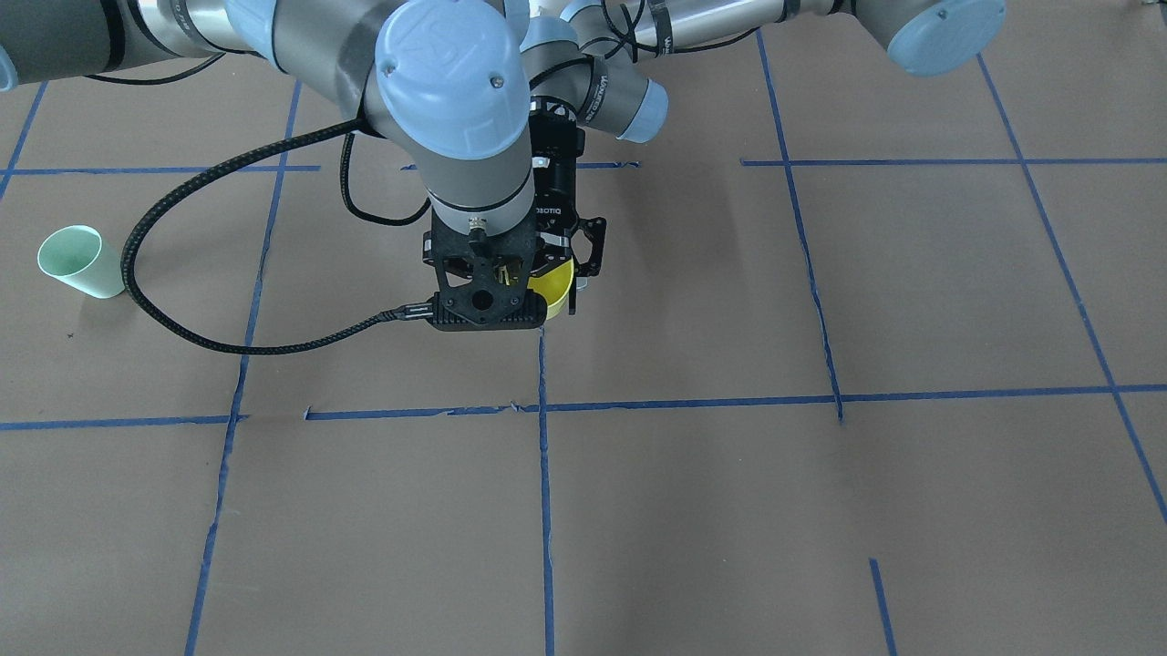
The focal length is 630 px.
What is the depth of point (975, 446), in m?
0.84
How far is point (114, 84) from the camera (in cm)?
102.2
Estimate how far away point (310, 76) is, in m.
0.36
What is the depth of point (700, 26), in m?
0.81
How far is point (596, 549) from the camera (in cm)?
76.4
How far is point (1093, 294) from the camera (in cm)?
95.1
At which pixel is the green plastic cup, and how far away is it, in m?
(84, 261), 0.822 m
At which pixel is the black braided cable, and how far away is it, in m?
(411, 311), 0.446 m
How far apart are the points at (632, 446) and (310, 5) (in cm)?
61.4
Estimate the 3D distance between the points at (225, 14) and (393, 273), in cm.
55.2
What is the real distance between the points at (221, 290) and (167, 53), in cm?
36.3
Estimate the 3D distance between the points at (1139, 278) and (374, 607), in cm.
118.6
